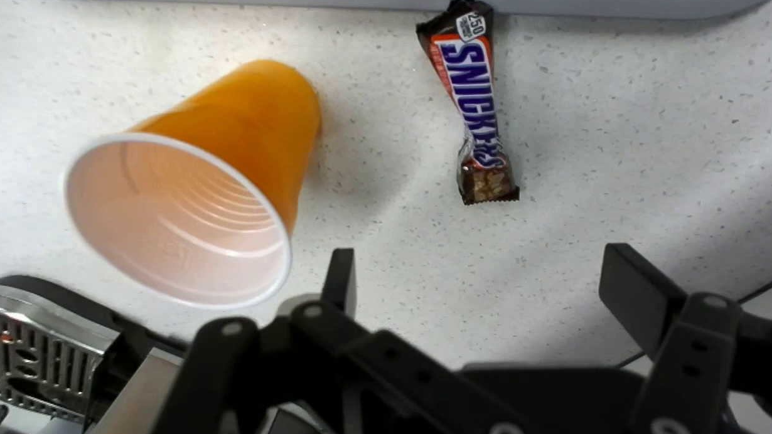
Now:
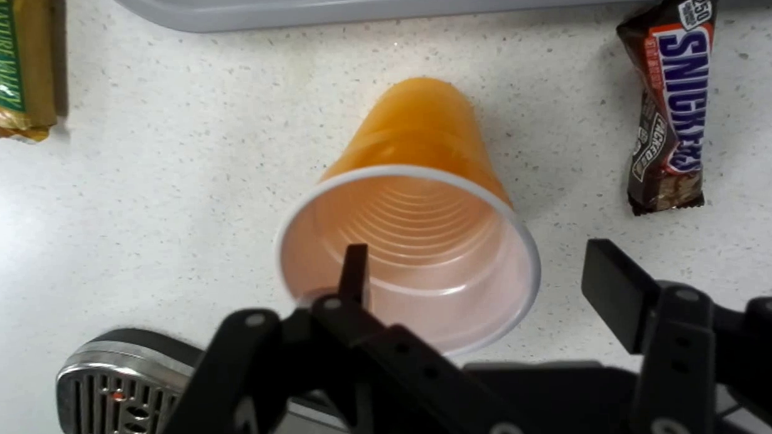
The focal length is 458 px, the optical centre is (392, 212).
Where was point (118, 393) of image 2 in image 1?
[5, 335]
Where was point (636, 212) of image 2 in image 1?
[464, 202]
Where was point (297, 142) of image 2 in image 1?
[162, 109]
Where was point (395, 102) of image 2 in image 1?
[225, 80]
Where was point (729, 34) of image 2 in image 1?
[529, 49]
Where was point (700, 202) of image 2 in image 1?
[515, 197]
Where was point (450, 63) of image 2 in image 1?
[293, 50]
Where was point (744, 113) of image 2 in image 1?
[551, 120]
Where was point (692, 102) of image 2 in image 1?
[478, 106]
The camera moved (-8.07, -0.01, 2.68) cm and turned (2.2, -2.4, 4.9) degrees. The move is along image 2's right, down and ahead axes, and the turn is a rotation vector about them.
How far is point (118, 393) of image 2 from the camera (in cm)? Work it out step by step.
Match in image 1: (5, 335)
Lens distortion: small
Without the rotation = (5, 335) rotated by (-2.2, 2.4, -4.9) degrees = (45, 381)
Shift in x = 45 − 118 = -73 px
Pixels from centre = 45 − 392 = -347 px
Depth = (focal length × move right − pixels from centre × move ahead) / shift = (458 × (-8.07) − (-347) × 2.68) / (-73) = (-3696.06 − (-929.96)) / (-73) = -2766.1 / (-73) = 37.9 cm
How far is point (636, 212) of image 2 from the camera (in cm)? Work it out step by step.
Match in image 1: (464, 202)
Lens distortion: small
Without the rotation = (464, 202) rotated by (-2.2, 2.4, -4.9) degrees = (483, 213)
Shift in x = 483 − 636 = -153 px
Pixels from centre = 483 − 392 = 91 px
Depth = (focal length × move right − pixels from centre × move ahead) / shift = (458 × (-8.07) − 91 × 2.68) / (-153) = (-3696.06 − 243.88) / (-153) = -3939.94 / (-153) = 25.8 cm
